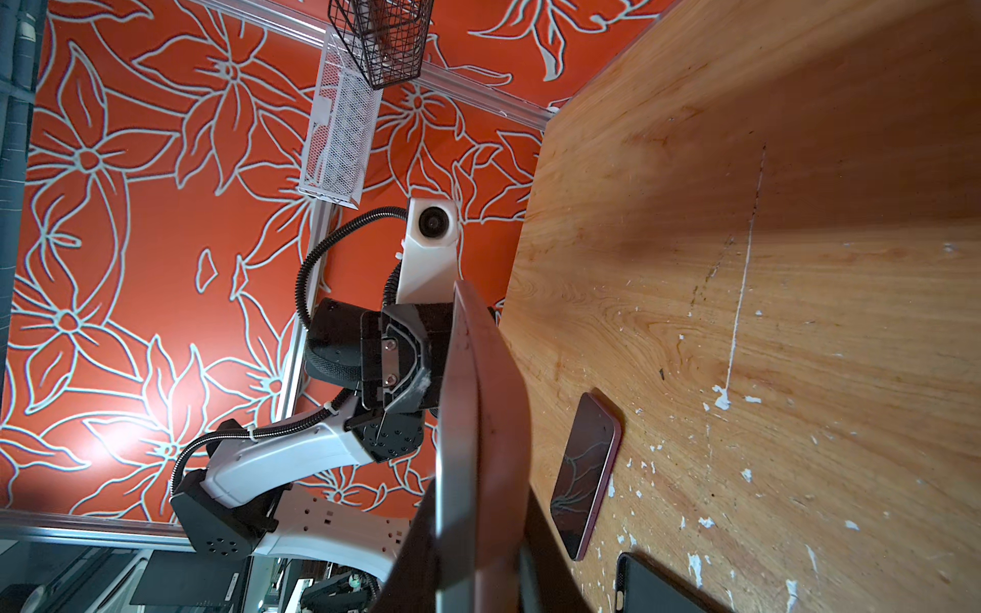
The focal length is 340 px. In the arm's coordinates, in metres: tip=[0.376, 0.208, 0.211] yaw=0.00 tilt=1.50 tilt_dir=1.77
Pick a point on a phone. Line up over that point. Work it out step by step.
Phone: pixel (587, 476)
Where the gripper would land: (949, 564)
Gap right in the picture ≈ -0.206 m
Gap up in the picture ≈ 0.122 m
Picture right, in the arm's axes = (cos(yaw), sin(yaw)) = (cos(0.00), sin(0.00)) = (1.000, 0.000)
Picture up, in the arm's axes = (-sin(yaw), cos(yaw)) = (0.000, 1.000)
Move = gap right × picture right + gap up × picture up = -0.206 × (1.000, 0.000) + 0.122 × (0.000, 1.000) = (-0.206, 0.122) m
Target = tip + move = (0.376, 0.208) + (-0.206, 0.122) = (0.170, 0.330) m
Length of the move = √((-0.206)² + 0.122²) = 0.239 m
Already lined up (within 0.02 m)? 0.239 ≥ 0.02, so no
